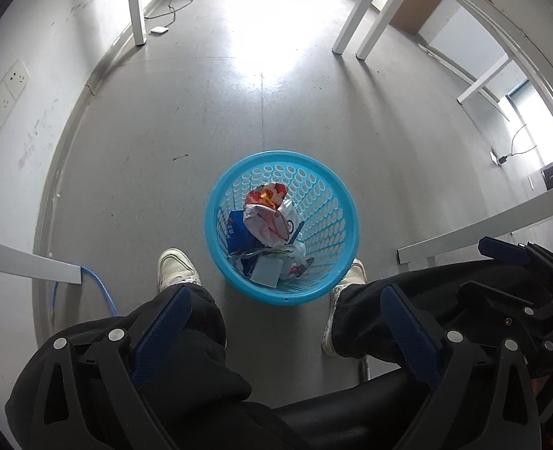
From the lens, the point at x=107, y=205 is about twenty-two inches away.
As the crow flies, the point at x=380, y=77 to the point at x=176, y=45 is forty-two inches.
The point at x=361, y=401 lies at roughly seven inches from the camera.
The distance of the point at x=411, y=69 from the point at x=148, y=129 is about sixty-five inches.
